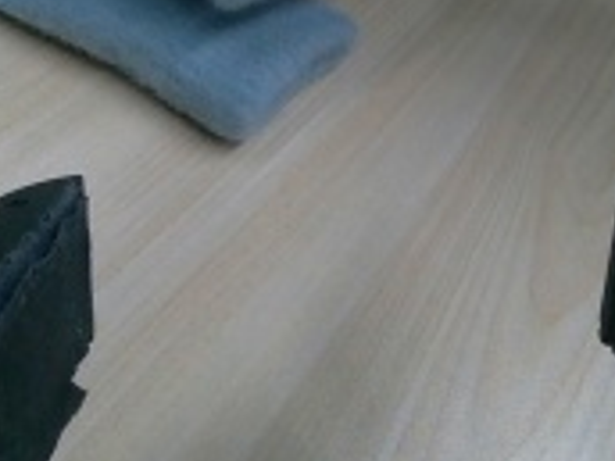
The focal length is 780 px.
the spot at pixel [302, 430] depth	14 cm.
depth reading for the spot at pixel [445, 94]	22 cm.
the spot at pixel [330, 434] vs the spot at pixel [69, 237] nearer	The spot at pixel [69, 237].
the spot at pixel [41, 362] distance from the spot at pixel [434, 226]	12 cm.
